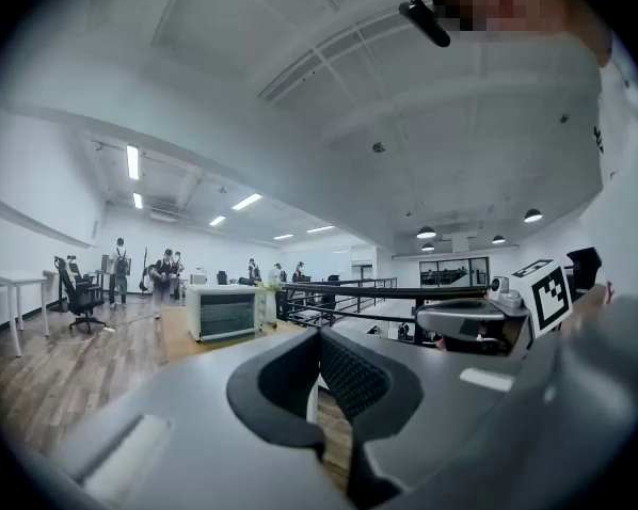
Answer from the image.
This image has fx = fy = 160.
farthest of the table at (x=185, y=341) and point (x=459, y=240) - point (x=459, y=240)
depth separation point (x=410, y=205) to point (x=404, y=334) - 2.01 metres
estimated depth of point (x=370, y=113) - 2.11 metres
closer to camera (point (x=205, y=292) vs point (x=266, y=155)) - point (x=205, y=292)
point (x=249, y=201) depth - 3.53 metres
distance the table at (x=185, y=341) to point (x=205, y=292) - 0.29 metres
